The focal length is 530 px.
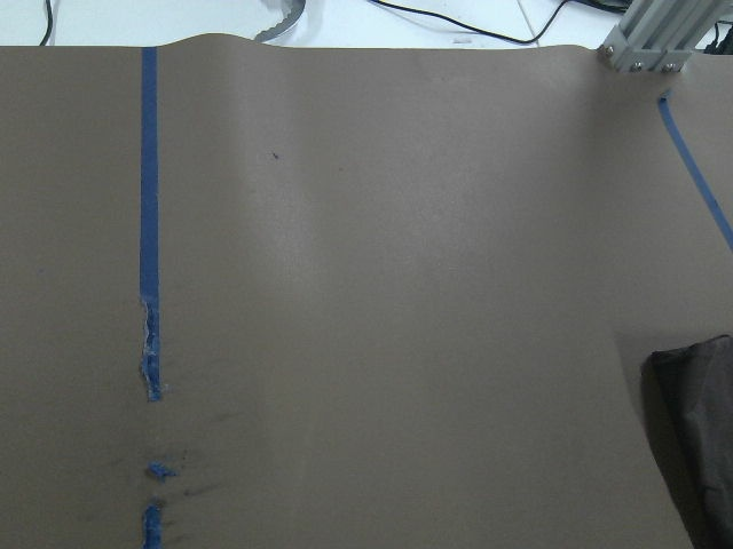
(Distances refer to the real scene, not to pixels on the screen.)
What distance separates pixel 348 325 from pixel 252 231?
0.083m

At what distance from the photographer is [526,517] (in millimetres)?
273

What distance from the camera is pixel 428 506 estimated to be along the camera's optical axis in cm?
26.8

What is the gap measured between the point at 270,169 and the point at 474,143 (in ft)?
0.488

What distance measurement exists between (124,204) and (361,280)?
149mm

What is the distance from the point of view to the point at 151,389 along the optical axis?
0.272m

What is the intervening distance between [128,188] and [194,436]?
0.157 m

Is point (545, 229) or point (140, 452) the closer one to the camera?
point (140, 452)

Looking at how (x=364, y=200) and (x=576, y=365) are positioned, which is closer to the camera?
(x=576, y=365)

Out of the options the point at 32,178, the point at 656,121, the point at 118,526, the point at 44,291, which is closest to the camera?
the point at 118,526

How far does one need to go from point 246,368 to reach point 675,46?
1.373ft

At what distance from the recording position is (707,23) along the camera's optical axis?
41.4 centimetres

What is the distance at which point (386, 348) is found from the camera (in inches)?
11.94

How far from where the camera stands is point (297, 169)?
1.148 ft

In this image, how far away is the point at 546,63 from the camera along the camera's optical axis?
1.441 feet

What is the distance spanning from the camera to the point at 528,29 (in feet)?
2.064

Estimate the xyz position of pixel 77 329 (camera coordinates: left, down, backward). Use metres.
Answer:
(0.152, 0.028, -0.280)

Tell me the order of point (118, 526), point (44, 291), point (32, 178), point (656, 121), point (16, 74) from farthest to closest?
point (656, 121) > point (16, 74) > point (32, 178) > point (44, 291) > point (118, 526)

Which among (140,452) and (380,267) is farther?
(380,267)

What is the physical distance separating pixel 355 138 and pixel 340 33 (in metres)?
0.262

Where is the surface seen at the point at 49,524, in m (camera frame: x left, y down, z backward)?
(0.143, 0.111, -0.238)

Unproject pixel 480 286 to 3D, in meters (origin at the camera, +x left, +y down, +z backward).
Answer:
(-0.071, 0.006, -0.332)

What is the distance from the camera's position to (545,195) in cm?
37.5
